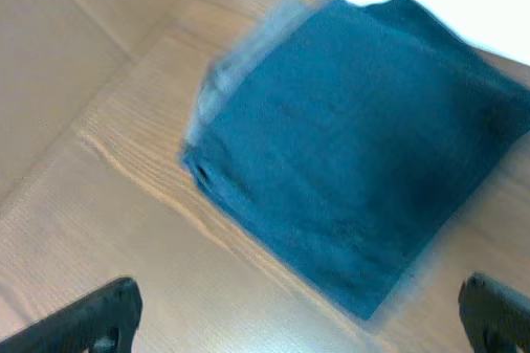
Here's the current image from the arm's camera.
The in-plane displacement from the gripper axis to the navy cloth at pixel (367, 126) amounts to 66 millimetres right and 35 millimetres down.
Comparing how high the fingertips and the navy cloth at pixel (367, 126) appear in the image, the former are lower.
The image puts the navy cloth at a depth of 340 millimetres.
